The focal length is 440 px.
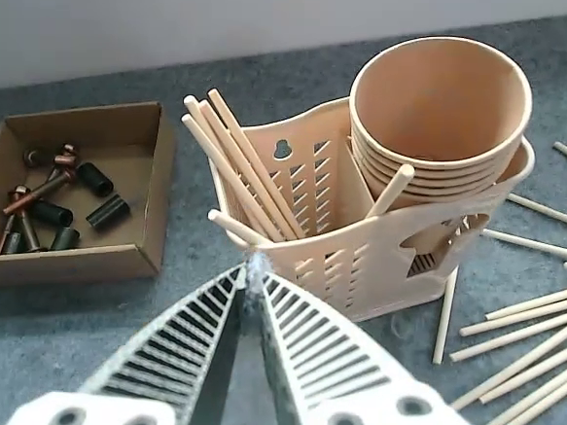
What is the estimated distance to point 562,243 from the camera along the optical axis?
33.9cm

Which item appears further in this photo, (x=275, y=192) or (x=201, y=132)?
(x=275, y=192)

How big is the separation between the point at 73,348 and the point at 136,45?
12.53 inches

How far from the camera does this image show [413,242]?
23.8cm

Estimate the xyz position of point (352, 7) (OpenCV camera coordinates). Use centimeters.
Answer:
(7.1, -21.3, 45.6)

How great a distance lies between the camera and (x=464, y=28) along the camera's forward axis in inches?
18.93

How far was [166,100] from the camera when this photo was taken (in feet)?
1.529

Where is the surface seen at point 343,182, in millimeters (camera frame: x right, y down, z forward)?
(36, -18, 259)

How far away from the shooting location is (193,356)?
0.093 m

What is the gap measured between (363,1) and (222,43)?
0.508 feet

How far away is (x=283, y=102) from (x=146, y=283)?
22.3 cm

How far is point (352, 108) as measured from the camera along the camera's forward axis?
186mm

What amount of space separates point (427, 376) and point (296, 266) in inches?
6.03

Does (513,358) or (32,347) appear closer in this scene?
(513,358)

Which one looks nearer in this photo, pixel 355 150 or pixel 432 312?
pixel 355 150

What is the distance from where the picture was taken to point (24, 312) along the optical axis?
35.2 cm

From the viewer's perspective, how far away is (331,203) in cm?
29.4

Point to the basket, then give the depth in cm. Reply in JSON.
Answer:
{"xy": [312, 254], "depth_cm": 20.1}
